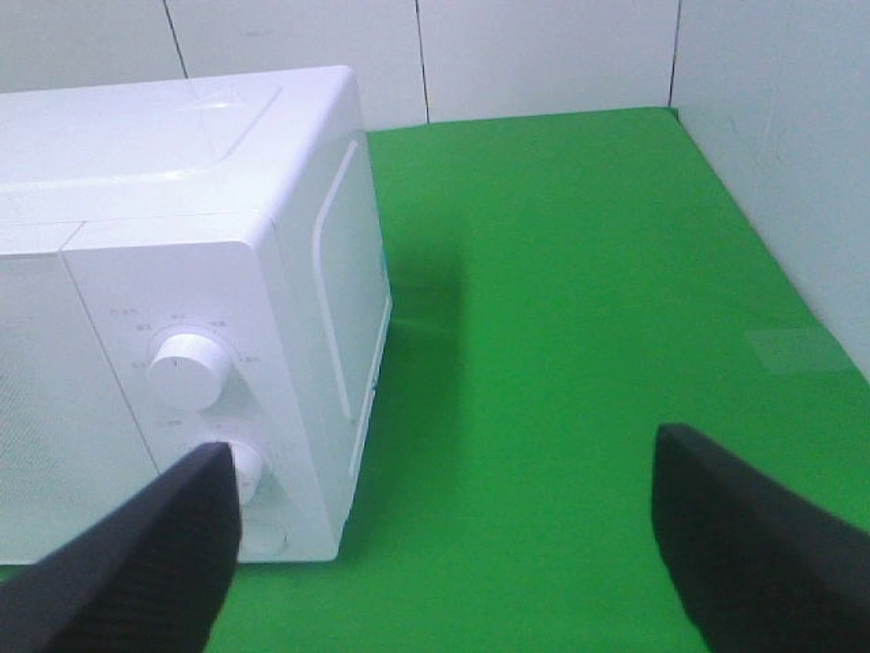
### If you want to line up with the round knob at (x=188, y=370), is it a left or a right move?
I'd say left.

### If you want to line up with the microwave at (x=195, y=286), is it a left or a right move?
I'd say left.

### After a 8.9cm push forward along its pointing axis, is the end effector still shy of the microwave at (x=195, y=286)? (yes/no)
Yes

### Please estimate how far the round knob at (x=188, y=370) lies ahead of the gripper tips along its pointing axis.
The round knob at (x=188, y=370): 20.0cm.

